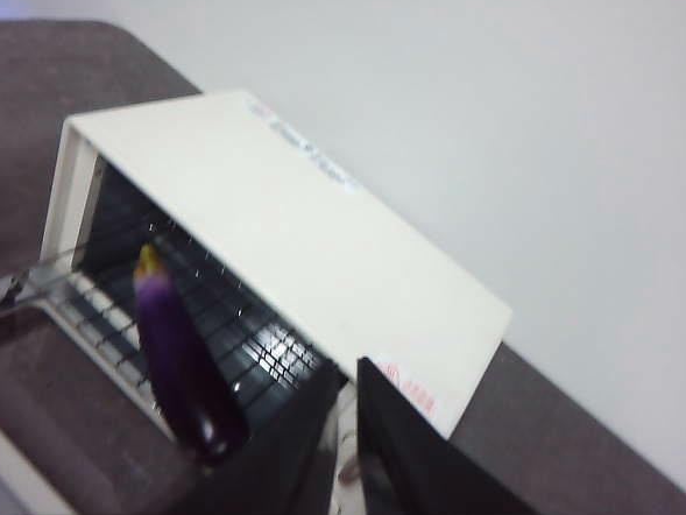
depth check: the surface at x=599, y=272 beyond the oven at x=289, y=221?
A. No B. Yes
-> B
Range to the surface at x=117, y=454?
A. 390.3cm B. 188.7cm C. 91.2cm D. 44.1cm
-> D
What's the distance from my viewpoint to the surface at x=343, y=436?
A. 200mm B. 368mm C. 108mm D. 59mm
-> B
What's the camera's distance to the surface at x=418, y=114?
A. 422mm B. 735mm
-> B
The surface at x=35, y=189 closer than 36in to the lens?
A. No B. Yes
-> B
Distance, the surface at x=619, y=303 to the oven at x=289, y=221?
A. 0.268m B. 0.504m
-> B
